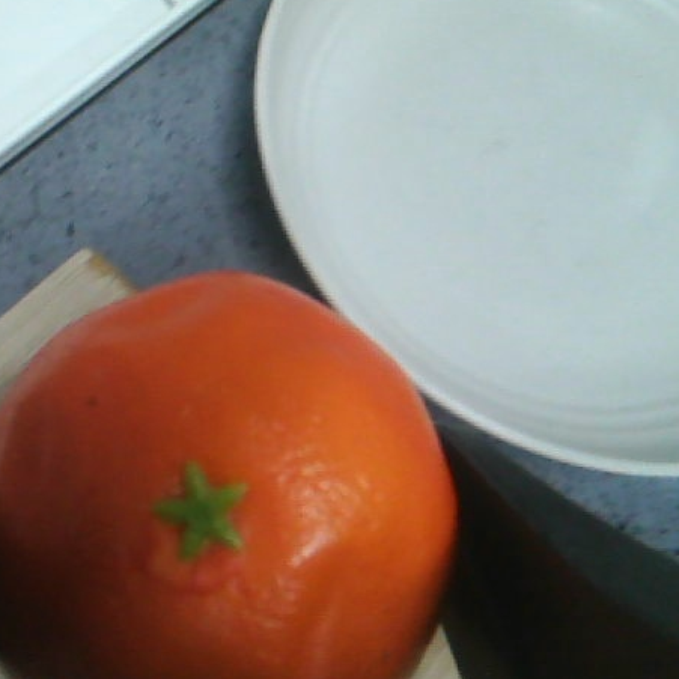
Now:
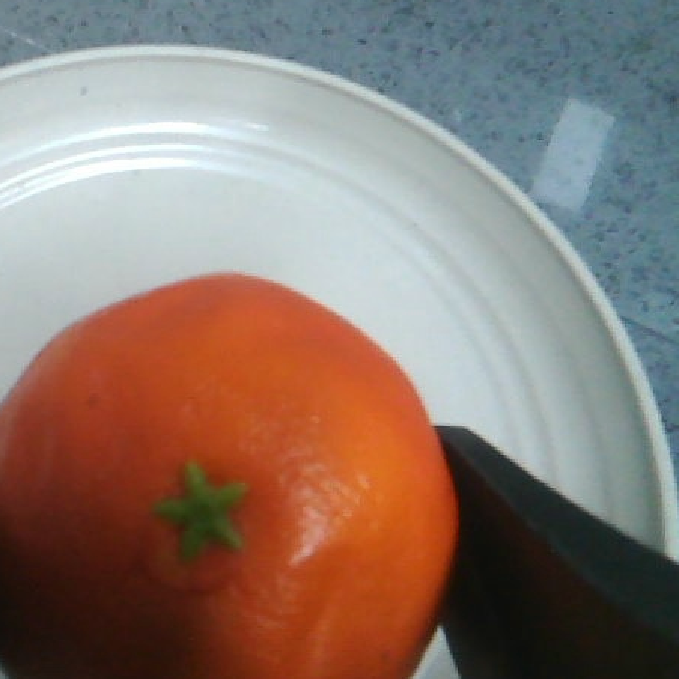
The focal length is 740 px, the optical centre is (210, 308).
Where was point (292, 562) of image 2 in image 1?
moved
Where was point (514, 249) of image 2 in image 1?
out of view
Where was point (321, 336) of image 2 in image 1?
moved
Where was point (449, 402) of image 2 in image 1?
out of view
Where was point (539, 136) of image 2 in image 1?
out of view
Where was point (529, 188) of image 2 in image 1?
out of view
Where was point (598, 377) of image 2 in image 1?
out of view
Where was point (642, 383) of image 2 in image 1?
out of view
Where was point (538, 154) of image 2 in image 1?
out of view
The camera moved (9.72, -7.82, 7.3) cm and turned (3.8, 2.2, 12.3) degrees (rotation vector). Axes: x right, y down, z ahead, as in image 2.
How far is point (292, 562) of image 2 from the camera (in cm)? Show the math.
Match in image 1: it moved, so can't triangulate
Depth by eye ≈ 8.2 cm
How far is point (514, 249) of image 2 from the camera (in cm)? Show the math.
Match in image 1: out of view, so can't triangulate
Depth by eye ≈ 18.3 cm
